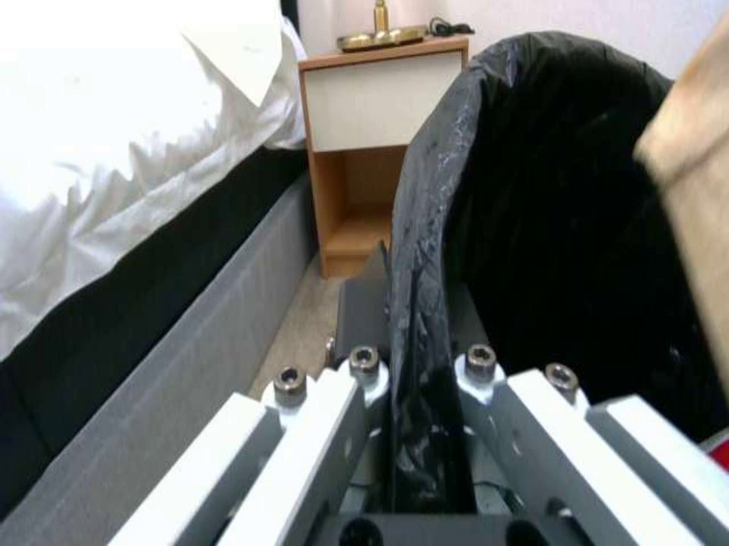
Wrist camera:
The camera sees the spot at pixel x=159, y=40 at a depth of 20.3 inches.
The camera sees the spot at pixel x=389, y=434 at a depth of 3.7 inches.
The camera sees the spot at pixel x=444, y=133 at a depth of 4.7 inches.
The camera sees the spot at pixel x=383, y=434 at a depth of 3.7 inches.
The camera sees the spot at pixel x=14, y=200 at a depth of 12.3 inches.
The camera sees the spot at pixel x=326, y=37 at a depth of 44.5 inches.
